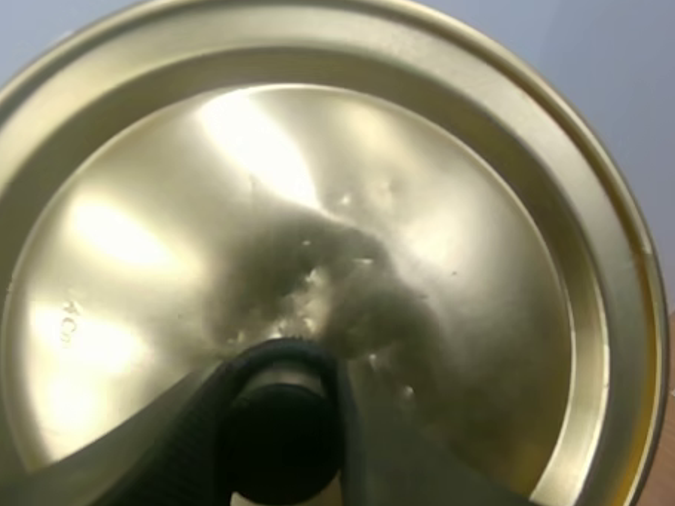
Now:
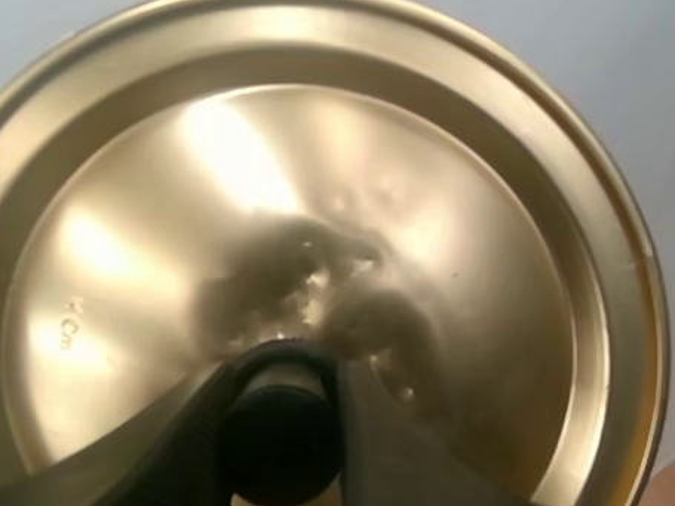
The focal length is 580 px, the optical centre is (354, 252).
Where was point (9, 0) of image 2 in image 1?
out of view
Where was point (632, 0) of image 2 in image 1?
[454, 7]
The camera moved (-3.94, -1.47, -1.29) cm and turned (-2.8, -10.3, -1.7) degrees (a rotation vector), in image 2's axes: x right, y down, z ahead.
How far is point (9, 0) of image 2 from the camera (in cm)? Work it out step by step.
Same point in image 1: out of view, so can't triangulate
Depth by eye: about 24.2 cm
